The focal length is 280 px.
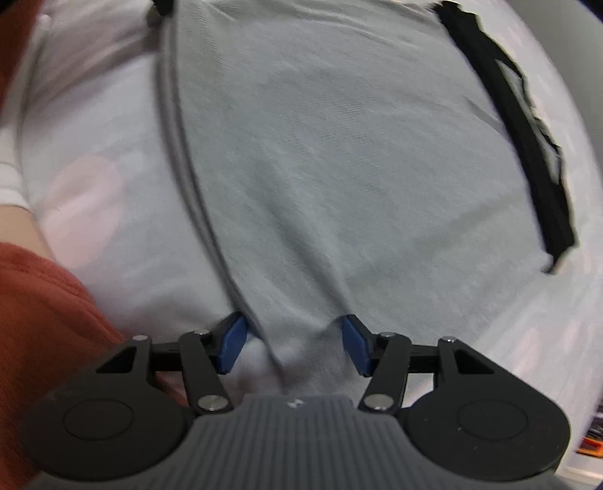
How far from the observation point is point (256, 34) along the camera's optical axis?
15.3cm

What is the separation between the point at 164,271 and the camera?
134mm

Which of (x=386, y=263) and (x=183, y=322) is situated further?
(x=386, y=263)

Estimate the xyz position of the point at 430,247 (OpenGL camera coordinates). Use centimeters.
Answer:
(8.8, 0.5, -17.0)

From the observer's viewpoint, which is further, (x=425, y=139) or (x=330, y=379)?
(x=425, y=139)

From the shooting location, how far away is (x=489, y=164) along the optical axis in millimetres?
203

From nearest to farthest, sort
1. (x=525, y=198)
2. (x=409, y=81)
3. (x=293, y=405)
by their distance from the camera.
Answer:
1. (x=293, y=405)
2. (x=409, y=81)
3. (x=525, y=198)

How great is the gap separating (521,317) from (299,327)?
0.223 m

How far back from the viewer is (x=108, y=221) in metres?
0.130

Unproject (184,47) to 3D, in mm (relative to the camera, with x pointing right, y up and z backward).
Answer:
(-73, 137, -139)

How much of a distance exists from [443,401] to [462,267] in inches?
6.13

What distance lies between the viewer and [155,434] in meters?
0.042

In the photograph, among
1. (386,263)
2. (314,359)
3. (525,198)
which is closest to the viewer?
(314,359)

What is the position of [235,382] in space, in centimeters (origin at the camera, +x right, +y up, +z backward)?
(-3.0, -6.4, -13.2)

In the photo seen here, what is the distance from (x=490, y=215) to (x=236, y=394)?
228 mm

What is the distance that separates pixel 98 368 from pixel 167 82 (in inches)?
6.28

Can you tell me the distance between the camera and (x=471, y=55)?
0.223 m

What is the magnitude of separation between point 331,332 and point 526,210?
249 mm

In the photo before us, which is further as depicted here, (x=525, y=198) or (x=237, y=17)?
(x=525, y=198)

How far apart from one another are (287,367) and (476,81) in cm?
33.5

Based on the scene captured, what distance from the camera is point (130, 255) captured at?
0.430 feet

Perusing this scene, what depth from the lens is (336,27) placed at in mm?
172

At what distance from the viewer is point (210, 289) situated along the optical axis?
0.450ft
